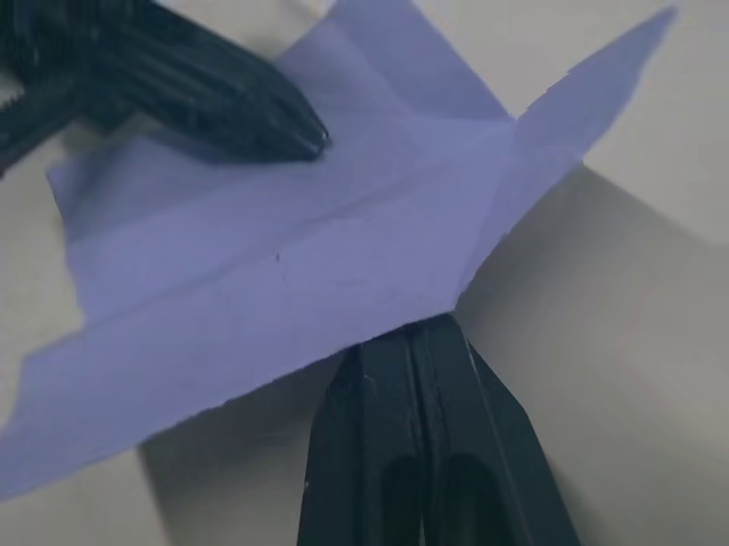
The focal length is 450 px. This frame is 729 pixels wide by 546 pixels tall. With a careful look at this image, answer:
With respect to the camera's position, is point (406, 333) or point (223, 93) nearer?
point (406, 333)

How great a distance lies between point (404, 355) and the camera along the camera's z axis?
7.1 centimetres

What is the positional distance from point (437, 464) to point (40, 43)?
155 millimetres

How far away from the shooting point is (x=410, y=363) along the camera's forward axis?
7.0 centimetres

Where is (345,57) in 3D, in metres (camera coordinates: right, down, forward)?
(-0.007, -0.076, 0.158)

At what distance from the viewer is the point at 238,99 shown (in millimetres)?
127

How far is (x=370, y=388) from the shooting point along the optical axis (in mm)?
65

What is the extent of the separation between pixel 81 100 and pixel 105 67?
0.013m

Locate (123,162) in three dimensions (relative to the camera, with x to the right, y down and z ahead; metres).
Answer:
(-0.082, -0.037, 0.150)

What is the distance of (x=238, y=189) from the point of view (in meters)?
0.141

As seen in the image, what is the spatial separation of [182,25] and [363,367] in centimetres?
12.2

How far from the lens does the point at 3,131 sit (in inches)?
4.75

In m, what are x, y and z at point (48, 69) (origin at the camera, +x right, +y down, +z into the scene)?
(-0.093, -0.059, 0.130)

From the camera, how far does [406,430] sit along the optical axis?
61 mm

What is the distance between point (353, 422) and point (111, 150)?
138 millimetres

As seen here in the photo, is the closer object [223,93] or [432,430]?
[432,430]

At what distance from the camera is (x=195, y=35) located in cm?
13.1

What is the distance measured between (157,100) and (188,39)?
2.0 cm

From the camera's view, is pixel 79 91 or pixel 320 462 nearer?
pixel 320 462

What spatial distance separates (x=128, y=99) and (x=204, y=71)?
0.086 ft

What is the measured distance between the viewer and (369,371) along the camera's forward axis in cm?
6.8
